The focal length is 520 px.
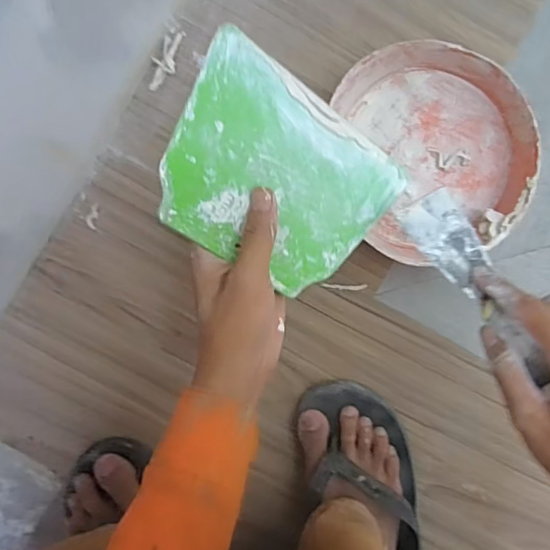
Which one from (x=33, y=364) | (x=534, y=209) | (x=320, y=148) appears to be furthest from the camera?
(x=33, y=364)

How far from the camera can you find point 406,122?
19.96 inches

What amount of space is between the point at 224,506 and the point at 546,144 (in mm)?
449

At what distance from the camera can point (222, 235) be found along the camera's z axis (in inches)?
13.67

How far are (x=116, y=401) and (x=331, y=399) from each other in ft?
0.73

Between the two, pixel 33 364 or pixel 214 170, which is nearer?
pixel 214 170

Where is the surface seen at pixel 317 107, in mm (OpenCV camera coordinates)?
(31, -118, 351)

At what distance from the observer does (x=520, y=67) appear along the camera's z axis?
0.49 meters

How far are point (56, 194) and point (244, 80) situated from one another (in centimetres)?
25.7

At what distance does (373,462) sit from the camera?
514 mm

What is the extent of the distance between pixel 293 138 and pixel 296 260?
0.09m

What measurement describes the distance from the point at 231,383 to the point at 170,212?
0.11 metres

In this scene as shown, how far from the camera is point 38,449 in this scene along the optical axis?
1.879ft

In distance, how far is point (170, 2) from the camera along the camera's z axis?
1.603 ft

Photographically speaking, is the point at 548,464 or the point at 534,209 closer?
the point at 548,464

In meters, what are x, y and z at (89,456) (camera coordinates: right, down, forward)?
(-0.171, 0.170, 0.547)

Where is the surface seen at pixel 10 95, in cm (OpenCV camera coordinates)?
(-17.7, -12.5, 37.3)

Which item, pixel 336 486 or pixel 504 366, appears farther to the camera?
pixel 336 486

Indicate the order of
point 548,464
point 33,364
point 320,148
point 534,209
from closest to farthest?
point 548,464 < point 320,148 < point 534,209 < point 33,364

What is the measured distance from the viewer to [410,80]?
504 mm

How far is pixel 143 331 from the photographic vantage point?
0.57m

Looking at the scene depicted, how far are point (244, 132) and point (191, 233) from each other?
0.245ft

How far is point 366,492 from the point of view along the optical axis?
489 mm
